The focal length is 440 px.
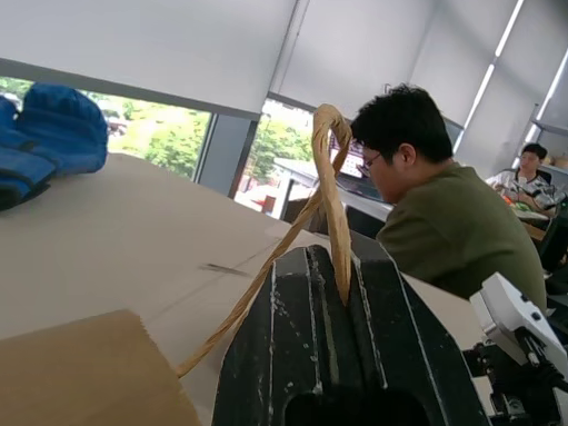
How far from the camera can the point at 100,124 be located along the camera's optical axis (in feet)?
2.08

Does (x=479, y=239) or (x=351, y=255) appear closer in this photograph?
(x=351, y=255)

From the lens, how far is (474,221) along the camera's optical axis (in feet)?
2.90

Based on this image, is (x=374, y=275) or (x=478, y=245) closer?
(x=374, y=275)

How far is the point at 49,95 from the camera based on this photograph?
1.924 ft

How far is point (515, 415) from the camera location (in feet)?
0.84

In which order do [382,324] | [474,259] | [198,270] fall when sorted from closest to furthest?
[382,324]
[198,270]
[474,259]

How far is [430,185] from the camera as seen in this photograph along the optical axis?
0.94 m

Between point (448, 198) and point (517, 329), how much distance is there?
709 mm

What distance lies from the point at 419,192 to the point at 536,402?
2.343 ft

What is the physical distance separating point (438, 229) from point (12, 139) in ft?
2.45

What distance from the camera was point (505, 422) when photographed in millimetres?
259

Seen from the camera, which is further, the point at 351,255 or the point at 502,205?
the point at 502,205

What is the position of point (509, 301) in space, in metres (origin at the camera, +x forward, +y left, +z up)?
(0.246, -0.128, -0.051)

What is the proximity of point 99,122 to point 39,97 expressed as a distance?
8.1 centimetres

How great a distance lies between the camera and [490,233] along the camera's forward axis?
88.1 cm

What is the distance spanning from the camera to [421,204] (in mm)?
923

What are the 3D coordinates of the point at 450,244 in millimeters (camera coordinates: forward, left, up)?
(878, -334, -63)

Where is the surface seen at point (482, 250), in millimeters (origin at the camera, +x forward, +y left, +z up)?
(864, -393, -75)

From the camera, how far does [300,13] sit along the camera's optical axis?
65.05 inches

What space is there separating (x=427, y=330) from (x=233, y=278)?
0.43 meters

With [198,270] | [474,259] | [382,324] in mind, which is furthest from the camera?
[474,259]
